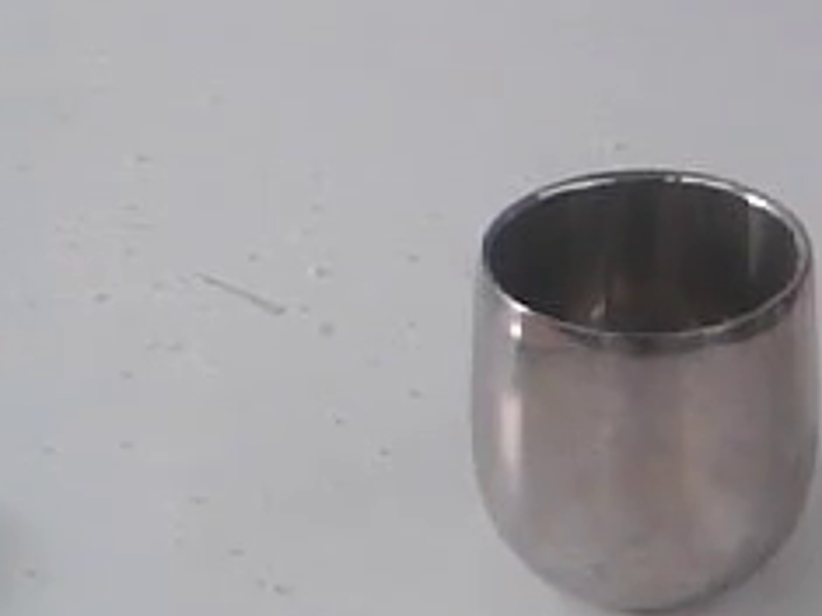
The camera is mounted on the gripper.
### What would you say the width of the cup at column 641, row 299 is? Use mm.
approx. 68 millimeters

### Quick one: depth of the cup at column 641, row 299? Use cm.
approx. 37.5 centimeters

